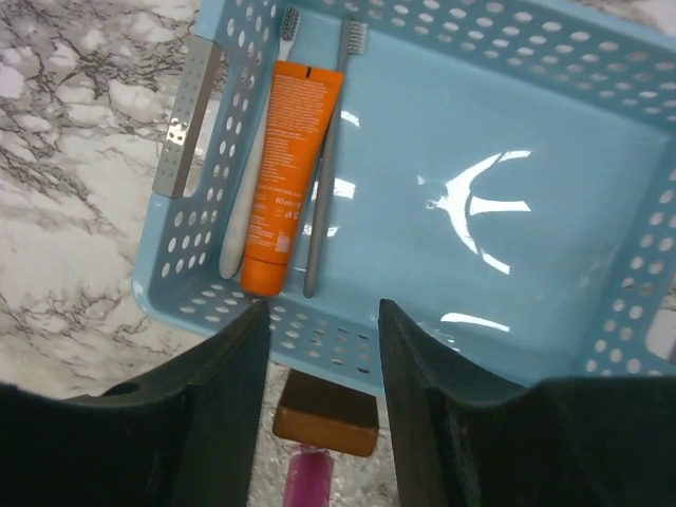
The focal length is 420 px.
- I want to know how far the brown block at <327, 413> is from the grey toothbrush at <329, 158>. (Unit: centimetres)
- About 15.8 cm apart.
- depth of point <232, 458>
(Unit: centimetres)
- Approximately 9.3 cm.
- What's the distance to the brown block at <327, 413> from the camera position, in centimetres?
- That's 23.3 cm.
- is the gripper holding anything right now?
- no, nothing between the fingers
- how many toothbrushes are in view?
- two
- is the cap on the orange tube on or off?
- The cap is on and the tube looks closed.
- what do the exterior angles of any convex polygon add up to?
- They add up to 360 degrees, taking one at each vertex.
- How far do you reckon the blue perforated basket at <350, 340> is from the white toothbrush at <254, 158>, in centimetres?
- I'd say 13.6 cm.
